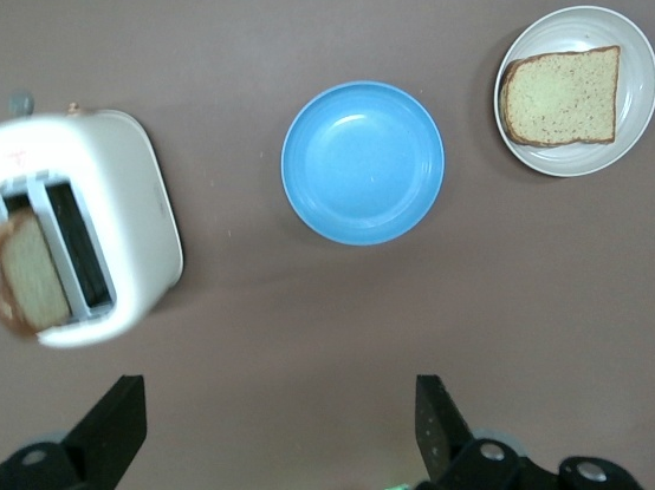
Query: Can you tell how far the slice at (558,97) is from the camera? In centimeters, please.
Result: around 55.2 cm
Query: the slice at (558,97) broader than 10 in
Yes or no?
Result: no
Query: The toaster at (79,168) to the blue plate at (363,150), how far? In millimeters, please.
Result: around 319 mm
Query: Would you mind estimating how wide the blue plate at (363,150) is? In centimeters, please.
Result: around 19.9 cm
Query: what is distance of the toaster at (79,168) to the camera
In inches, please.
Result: around 16.4 in
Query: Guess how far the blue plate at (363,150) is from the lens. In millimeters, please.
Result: around 571 mm
